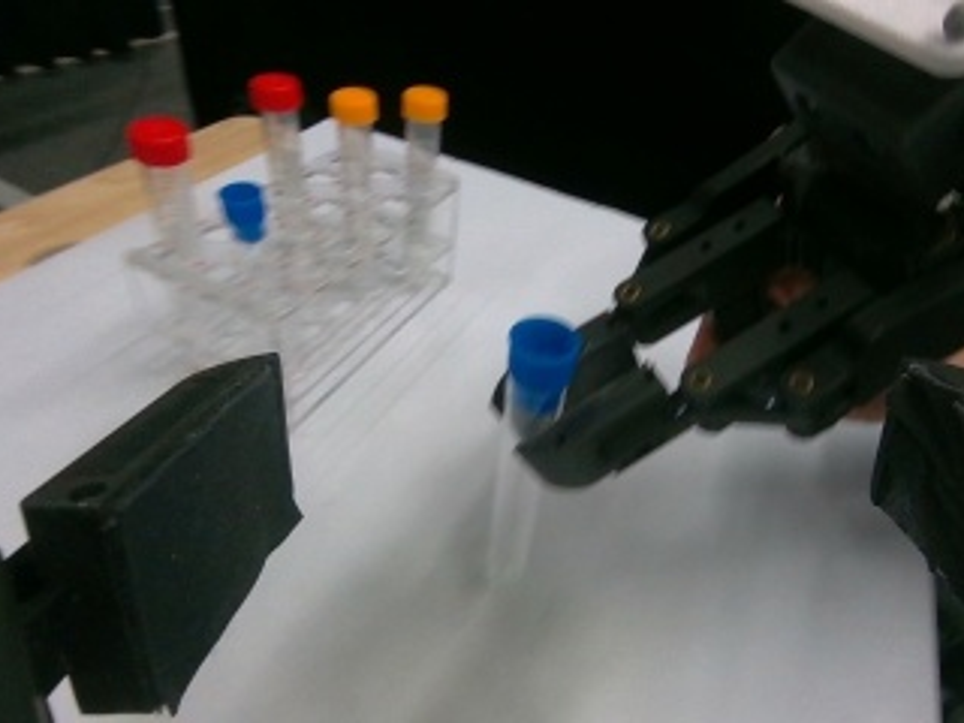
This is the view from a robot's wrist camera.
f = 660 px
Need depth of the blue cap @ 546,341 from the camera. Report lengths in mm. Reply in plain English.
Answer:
The range from the camera to the blue cap @ 546,341 is 156 mm.
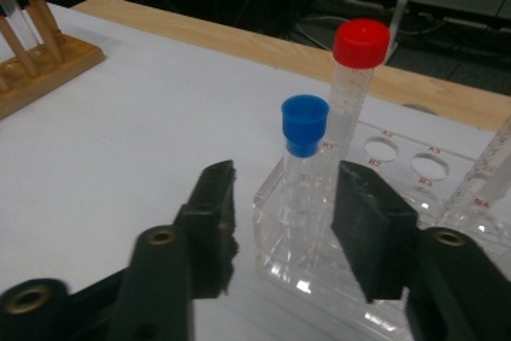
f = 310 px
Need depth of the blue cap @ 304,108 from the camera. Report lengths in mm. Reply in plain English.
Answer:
The range from the camera to the blue cap @ 304,108 is 107 mm.
